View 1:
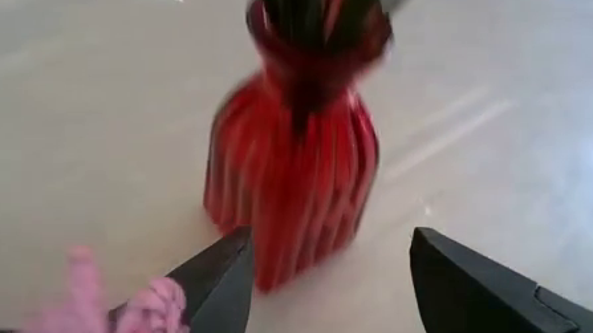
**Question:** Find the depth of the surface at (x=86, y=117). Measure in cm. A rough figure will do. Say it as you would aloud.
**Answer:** Twenty-two centimetres

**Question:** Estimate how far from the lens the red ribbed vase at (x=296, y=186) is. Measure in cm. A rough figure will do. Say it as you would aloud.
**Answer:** Fourteen centimetres

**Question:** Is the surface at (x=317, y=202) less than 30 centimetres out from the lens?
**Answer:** Yes

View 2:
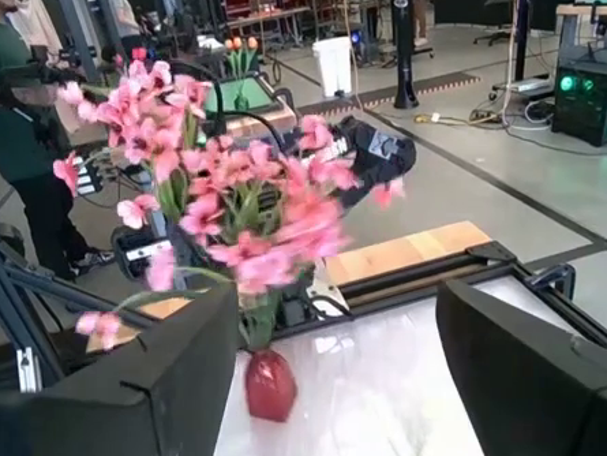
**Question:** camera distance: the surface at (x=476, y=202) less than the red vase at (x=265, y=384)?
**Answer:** No

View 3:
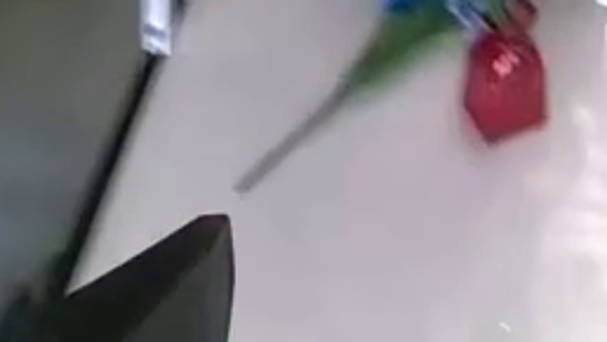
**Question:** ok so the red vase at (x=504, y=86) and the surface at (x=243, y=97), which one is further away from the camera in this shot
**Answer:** The surface at (x=243, y=97)

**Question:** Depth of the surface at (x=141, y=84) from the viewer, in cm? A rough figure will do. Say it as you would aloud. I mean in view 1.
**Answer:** Twenty-three centimetres

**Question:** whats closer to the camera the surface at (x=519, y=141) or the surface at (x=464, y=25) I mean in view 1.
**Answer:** The surface at (x=519, y=141)

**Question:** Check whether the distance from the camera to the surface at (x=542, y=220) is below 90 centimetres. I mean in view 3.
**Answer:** Yes

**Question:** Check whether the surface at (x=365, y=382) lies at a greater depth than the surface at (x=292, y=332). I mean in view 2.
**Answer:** No

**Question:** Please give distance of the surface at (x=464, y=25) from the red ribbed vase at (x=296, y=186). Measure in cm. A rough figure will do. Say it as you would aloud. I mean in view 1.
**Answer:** Twenty-two centimetres

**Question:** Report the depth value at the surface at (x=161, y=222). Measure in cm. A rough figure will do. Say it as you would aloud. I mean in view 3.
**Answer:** Fifty-nine centimetres

